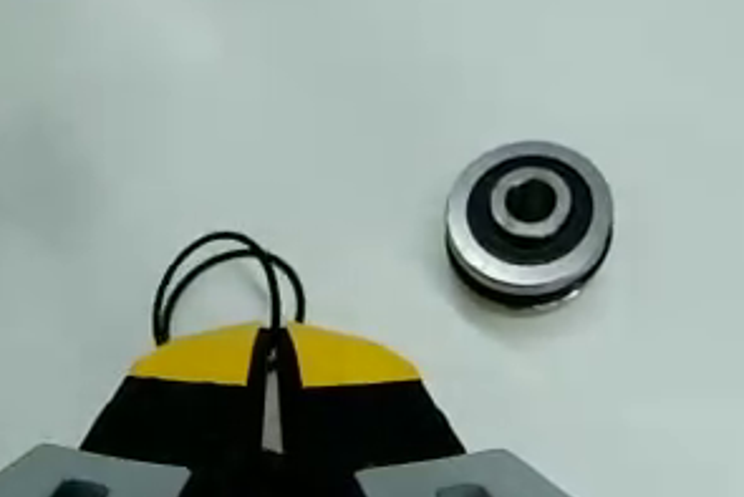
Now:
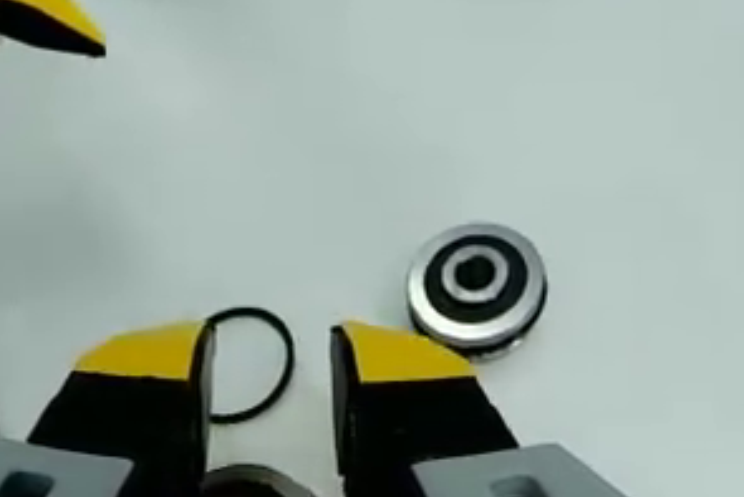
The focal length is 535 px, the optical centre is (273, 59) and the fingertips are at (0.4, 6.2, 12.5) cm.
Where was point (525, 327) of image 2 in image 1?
[589, 272]
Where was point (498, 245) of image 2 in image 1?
[557, 168]
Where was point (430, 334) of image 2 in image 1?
[474, 279]
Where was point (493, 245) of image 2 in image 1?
[551, 168]
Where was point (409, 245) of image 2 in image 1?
[444, 176]
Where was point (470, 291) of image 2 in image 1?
[526, 223]
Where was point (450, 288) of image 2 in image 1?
[501, 220]
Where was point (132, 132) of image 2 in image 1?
[124, 63]
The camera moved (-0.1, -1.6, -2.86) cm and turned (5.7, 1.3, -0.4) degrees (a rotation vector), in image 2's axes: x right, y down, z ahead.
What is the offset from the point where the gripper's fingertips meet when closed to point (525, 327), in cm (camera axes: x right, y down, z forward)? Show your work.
In image 1: (589, 272)
Lens distortion: too large to triangulate
Estimated depth ≈ 12.6 cm
Right of the camera ≈ 7.2 cm
Down from the camera ≈ 7.6 cm
From the fingertips = (right, down, depth) - fingertips = (7.2, 7.6, 12.6) - (0.4, 6.2, 12.5) = (6.8, 1.4, 0.1) cm
Between the fingers? no
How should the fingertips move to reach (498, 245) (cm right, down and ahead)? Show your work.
In image 1: (557, 168)
Lens distortion: too large to triangulate
Estimated depth ≈ 14.5 cm
Right of the camera ≈ 6.8 cm
Down from the camera ≈ 5.6 cm
From the fingertips = (right, down, depth) - fingertips = (6.8, 5.6, 14.5) - (0.4, 6.2, 12.5) = (6.4, -0.6, 2.0) cm
Between the fingers? no
